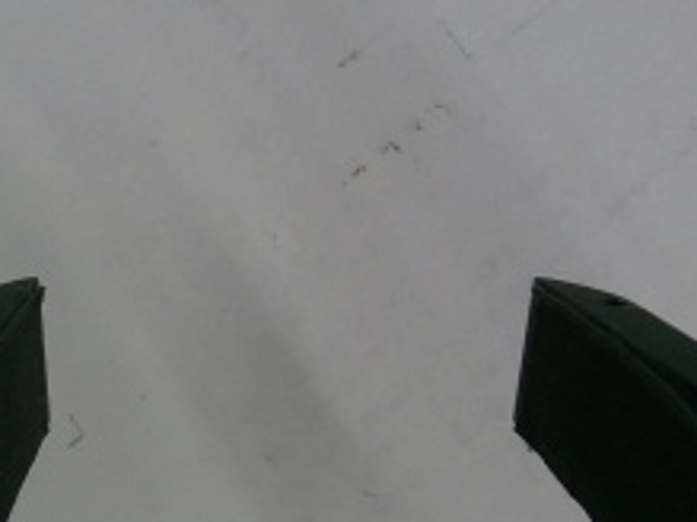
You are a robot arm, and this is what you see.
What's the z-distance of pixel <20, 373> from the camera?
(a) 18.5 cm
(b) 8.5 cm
b
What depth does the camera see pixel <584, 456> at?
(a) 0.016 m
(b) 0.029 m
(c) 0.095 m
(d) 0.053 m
c
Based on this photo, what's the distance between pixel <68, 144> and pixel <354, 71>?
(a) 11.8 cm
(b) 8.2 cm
b
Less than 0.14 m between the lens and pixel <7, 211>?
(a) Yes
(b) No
b
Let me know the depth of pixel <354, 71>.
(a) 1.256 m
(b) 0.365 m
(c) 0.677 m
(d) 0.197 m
d
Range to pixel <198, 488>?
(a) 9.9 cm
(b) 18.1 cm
b
